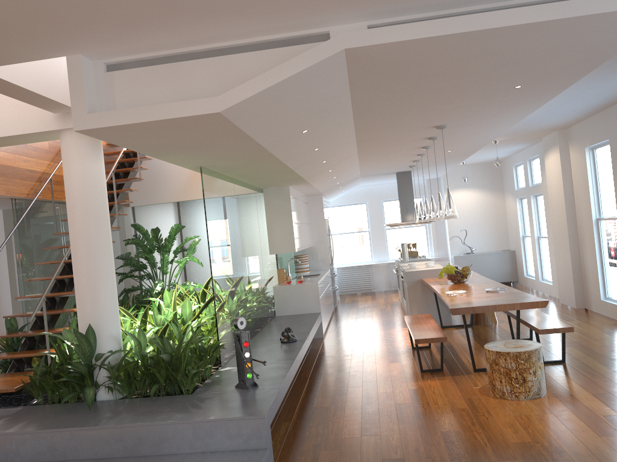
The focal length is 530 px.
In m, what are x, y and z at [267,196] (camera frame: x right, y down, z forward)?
(-0.60, -0.51, 7.89)

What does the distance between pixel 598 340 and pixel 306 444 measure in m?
3.92

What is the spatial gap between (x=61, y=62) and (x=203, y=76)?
1.63m

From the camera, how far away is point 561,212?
8.24 m

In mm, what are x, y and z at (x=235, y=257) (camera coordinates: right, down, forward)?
(-806, 298, 5934)

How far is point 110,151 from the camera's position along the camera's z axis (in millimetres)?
8250

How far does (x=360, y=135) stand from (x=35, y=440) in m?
4.02

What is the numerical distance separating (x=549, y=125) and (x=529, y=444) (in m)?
5.27

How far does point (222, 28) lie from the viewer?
2.95 metres

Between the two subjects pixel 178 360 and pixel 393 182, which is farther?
pixel 393 182

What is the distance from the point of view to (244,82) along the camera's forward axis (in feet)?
9.85

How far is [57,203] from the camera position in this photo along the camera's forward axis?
22.6ft

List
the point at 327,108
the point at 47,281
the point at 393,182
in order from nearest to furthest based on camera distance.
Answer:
the point at 327,108 → the point at 47,281 → the point at 393,182

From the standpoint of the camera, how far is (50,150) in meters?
6.64

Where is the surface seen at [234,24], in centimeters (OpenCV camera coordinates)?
(-40, -113, 290)

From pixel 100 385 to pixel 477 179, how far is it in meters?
9.82

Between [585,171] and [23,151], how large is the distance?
728 cm

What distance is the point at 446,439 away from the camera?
3735 mm

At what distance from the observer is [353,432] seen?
4032 millimetres

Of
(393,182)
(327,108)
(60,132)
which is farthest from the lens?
(393,182)

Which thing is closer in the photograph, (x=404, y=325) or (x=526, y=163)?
(x=404, y=325)

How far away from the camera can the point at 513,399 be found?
437cm

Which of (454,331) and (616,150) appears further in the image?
(454,331)
